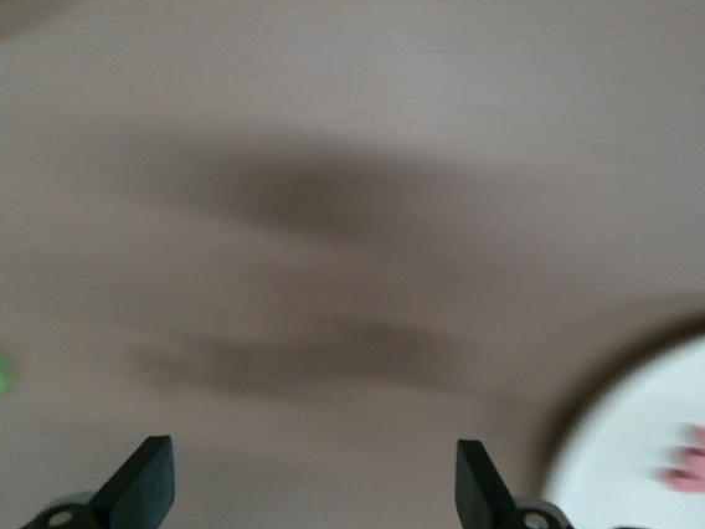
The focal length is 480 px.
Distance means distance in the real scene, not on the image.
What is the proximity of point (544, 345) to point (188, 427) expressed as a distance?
0.19 metres

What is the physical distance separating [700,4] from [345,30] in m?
0.14

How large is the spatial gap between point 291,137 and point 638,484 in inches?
9.72

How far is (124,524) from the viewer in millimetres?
116

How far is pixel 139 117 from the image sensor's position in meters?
0.21

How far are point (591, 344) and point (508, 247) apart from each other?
65 mm

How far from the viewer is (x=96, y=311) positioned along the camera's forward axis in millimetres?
240

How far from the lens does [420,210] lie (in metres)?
0.22

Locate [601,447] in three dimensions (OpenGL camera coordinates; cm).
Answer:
(12.5, -9.2, -23.9)

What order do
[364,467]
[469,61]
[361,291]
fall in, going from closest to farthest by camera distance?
[469,61] → [361,291] → [364,467]

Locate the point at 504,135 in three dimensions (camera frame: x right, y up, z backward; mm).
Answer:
(66, 56, -211)

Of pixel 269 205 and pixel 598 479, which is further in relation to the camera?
pixel 598 479

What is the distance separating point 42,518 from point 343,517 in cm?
19.4

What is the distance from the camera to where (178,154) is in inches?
8.61

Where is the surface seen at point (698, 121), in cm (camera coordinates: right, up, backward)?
(14.8, 6.1, -20.5)

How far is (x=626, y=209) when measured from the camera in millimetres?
216

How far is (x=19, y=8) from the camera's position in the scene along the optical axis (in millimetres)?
206

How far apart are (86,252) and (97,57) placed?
90 millimetres

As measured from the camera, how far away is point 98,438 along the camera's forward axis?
10.24 inches

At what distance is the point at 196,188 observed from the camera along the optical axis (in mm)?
222

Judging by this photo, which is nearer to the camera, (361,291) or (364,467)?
(361,291)

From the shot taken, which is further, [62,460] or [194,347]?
[62,460]

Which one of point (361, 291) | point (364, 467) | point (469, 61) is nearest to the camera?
point (469, 61)
